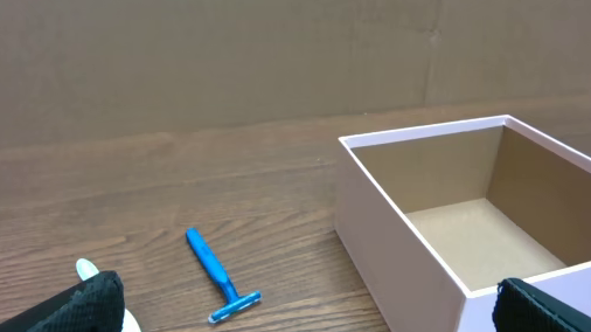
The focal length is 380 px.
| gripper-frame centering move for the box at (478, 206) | Right: 18.4 cm and down: 16.1 cm. |
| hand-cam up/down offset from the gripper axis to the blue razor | Down: 15.9 cm. |
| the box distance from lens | 41.9 cm. |
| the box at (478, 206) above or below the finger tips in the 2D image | Above. |
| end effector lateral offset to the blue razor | Left: 5.6 cm. |
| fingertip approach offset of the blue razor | 14.3 cm. |
